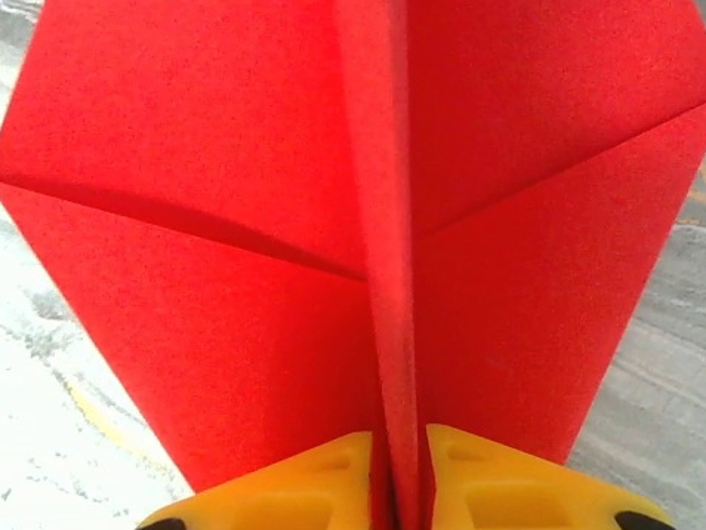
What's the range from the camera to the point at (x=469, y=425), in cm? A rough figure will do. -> 9 centimetres from the camera.
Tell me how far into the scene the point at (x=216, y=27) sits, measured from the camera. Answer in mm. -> It's 80 millimetres away.
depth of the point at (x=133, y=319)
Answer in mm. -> 89 millimetres.
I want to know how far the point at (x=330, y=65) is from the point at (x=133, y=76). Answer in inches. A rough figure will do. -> Straight line: 1 inch.
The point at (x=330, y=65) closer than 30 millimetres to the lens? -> no
